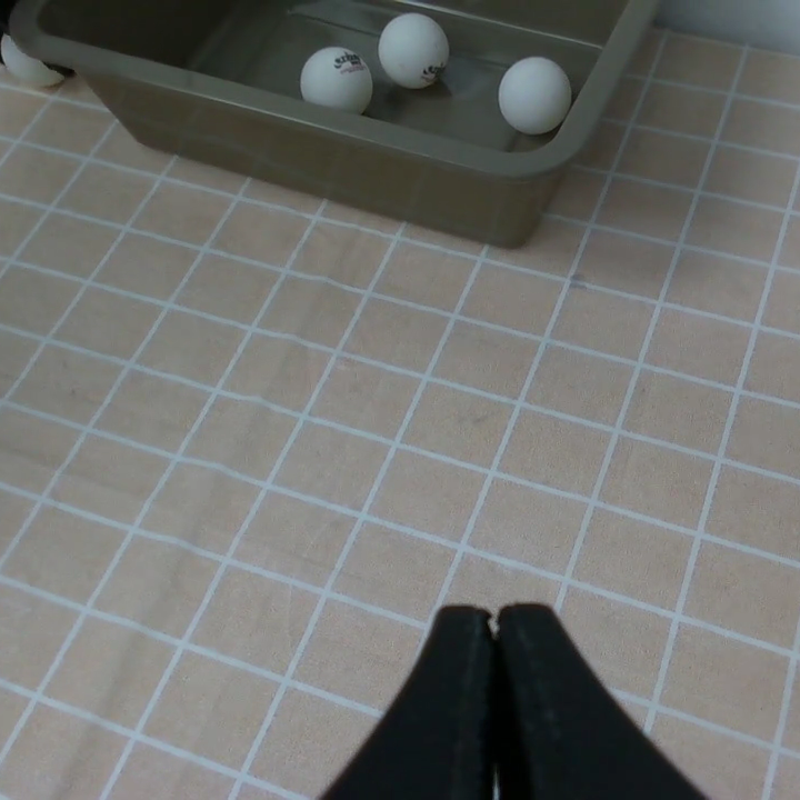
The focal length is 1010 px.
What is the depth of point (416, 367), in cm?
49.1
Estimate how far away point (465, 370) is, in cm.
48.9
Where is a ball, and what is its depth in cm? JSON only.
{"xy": [535, 90], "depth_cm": 54.0}
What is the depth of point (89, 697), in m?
0.414
